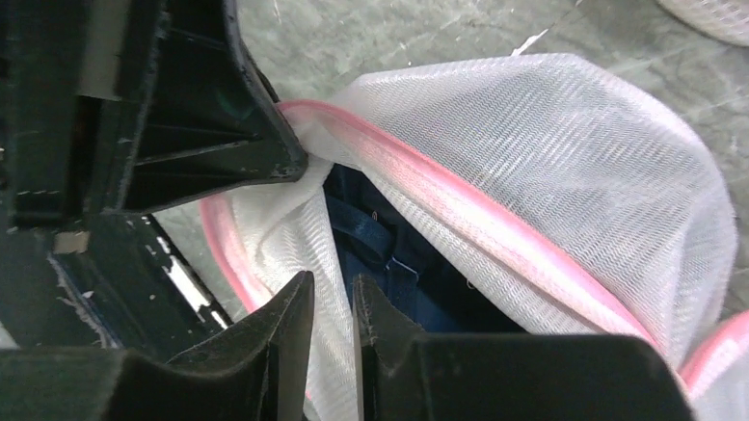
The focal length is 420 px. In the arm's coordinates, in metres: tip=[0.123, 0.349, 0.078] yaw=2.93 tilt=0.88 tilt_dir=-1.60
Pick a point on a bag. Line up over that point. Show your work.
Bag: at (550, 178)
Going straight down, the gripper lands at: (361, 267)
Gap right in the picture ≈ 0.079 m
Gap up in the picture ≈ 0.037 m
Picture right, in the arm's axes = (cos(yaw), sin(yaw)) = (cos(2.93), sin(2.93)) = (-0.978, 0.210)
Picture up, in the arm's axes = (-sin(yaw), cos(yaw)) = (-0.210, -0.978)
Move = gap right · picture right + gap up · picture up = 0.079 · (-0.978, 0.210) + 0.037 · (-0.210, -0.978) = (-0.085, -0.020) m
Target = tip + move = (0.123, 0.349) + (-0.085, -0.020) = (0.038, 0.329) m
Distance to move = √((-0.085)² + (-0.020)²) = 0.087 m
Lined up to begin with (within 0.02 m)? 0.087 ≥ 0.02, so no
